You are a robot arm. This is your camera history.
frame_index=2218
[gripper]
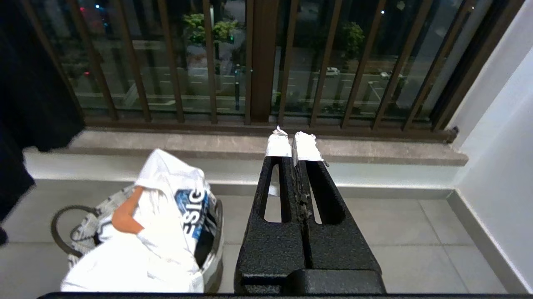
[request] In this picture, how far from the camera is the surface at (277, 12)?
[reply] 77.8 cm
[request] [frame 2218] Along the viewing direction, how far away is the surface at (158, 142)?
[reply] 99.8 cm
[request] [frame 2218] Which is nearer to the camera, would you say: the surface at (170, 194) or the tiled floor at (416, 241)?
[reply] the surface at (170, 194)
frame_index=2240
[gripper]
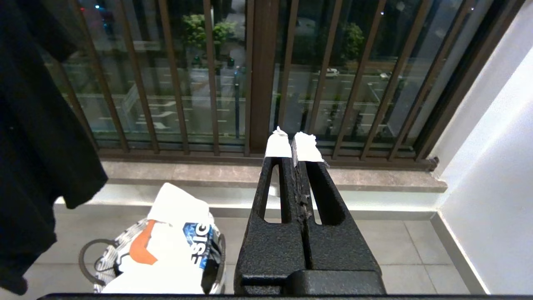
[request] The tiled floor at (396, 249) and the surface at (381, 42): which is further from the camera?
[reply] the tiled floor at (396, 249)
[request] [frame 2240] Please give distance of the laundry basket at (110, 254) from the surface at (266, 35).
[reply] 80.7 cm
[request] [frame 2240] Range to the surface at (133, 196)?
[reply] 118.3 cm
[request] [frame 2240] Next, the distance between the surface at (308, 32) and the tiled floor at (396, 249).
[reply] 96.1 cm
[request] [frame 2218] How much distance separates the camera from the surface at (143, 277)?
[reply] 59.7 cm
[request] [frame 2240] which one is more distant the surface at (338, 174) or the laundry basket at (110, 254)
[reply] the surface at (338, 174)
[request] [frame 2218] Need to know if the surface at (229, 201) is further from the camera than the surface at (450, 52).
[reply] yep
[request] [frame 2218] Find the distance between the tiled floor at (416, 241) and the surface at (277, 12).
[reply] 95.5 cm
